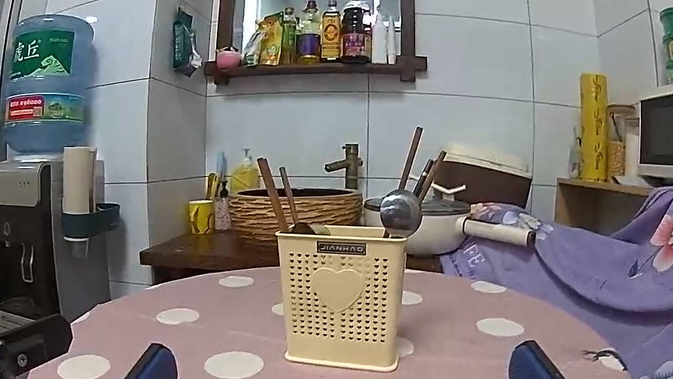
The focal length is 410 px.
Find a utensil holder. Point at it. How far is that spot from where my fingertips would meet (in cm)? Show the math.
Where the fingertips would meet: at (344, 338), depth ≈ 12.9 cm
Utensil holder: at (340, 279), depth ≈ 44.0 cm
Ahead = object depth - fingertip depth = 44.0 - 12.9 = 31.1 cm
Right of the fingertips ≈ -0.2 cm
Down from the fingertips ≈ 2.3 cm
Straight-line distance = √(ahead² + right² + down²) = √(31.1² + (-0.2)² + 2.3²) = 31.2 cm
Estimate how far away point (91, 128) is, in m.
1.063
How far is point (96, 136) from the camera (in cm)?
106.5
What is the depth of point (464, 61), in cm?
132.4
